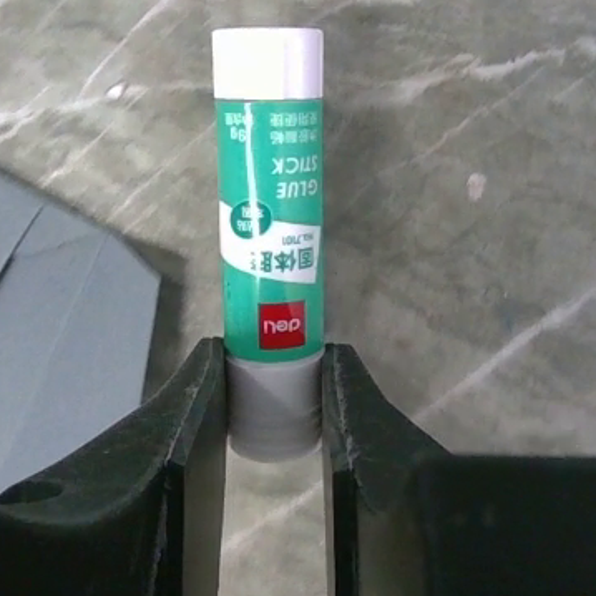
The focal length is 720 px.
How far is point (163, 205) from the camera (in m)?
0.159
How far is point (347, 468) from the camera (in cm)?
8.3
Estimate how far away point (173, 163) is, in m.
0.157
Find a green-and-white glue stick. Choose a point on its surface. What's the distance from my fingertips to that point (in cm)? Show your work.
Where the fingertips would meet: at (282, 359), depth ~ 14.9 cm
Green-and-white glue stick: at (264, 57), depth ~ 12.0 cm
Ahead = object depth - fingertip depth = 12.0 - 14.9 = -2.9 cm
Right of the fingertips ~ -0.2 cm
Down from the fingertips ~ -5.4 cm
Distance = sqrt(ahead**2 + right**2 + down**2) = sqrt((-2.9)**2 + (-0.2)**2 + (-5.4)**2) = 6.1 cm
